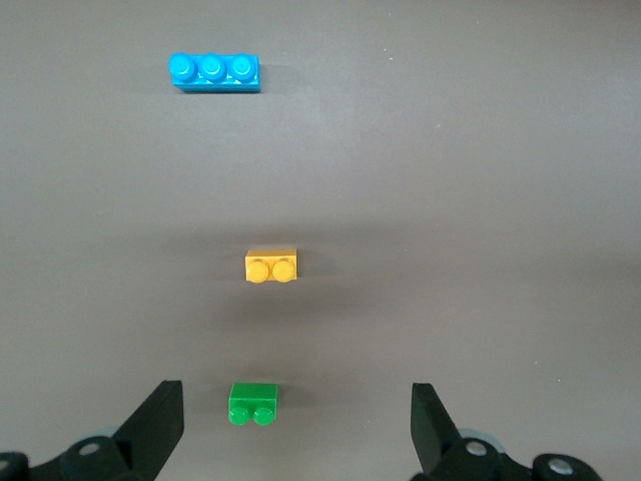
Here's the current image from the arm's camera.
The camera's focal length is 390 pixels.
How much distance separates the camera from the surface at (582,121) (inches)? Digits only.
20.1
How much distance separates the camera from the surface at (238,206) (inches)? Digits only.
19.5
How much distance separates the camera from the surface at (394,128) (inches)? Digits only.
19.4
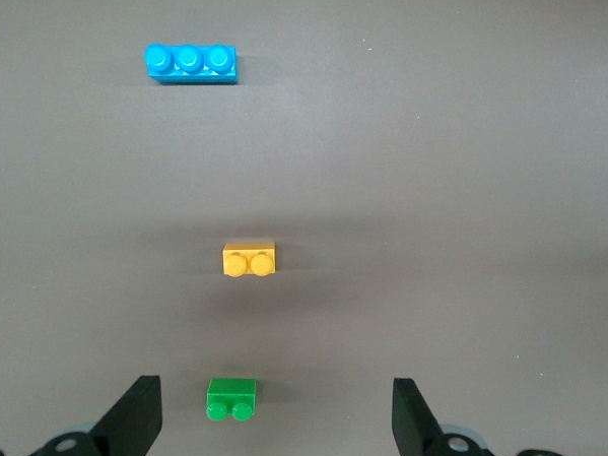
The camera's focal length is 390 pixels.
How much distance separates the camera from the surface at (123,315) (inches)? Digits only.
20.3
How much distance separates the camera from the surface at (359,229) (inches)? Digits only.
20.5
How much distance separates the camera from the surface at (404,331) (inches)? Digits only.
21.9
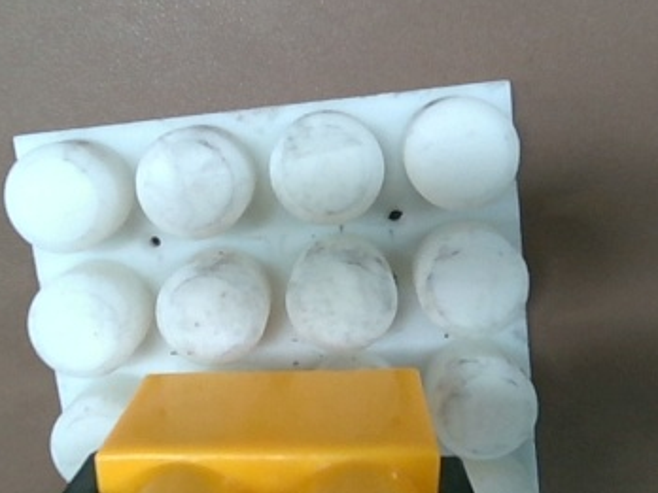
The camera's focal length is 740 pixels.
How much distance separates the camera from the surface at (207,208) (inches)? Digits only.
6.8
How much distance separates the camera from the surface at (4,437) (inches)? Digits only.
8.3
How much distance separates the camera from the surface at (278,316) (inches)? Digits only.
7.7
